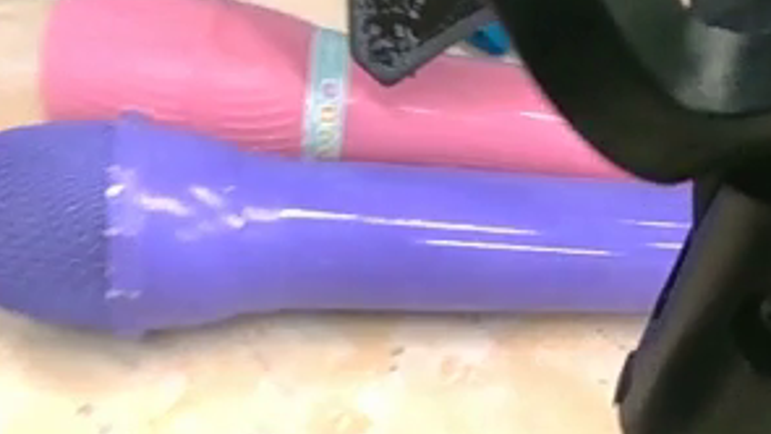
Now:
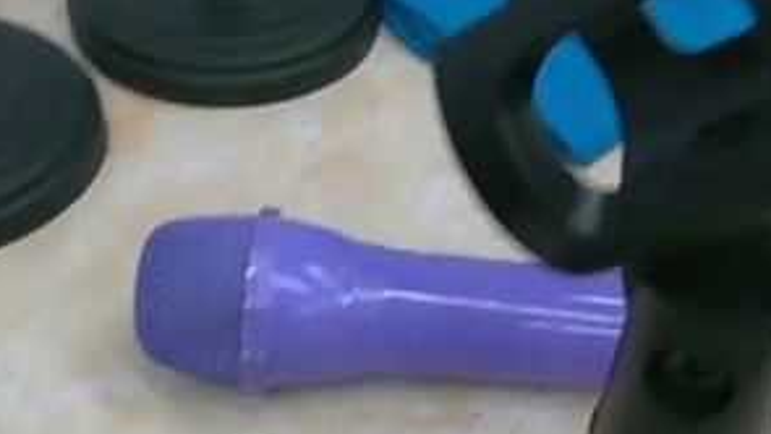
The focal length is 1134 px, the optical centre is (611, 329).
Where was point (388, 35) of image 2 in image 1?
out of view
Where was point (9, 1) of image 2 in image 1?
out of view
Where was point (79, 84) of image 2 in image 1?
out of view
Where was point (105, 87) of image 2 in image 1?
out of view
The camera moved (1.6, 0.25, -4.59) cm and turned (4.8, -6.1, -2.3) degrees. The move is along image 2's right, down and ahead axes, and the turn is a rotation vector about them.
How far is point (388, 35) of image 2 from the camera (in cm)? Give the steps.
In image 1: out of view, so can't triangulate
Depth ≈ 44.0 cm
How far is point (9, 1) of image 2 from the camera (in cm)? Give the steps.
In image 1: out of view, so can't triangulate
Depth ≈ 42.1 cm
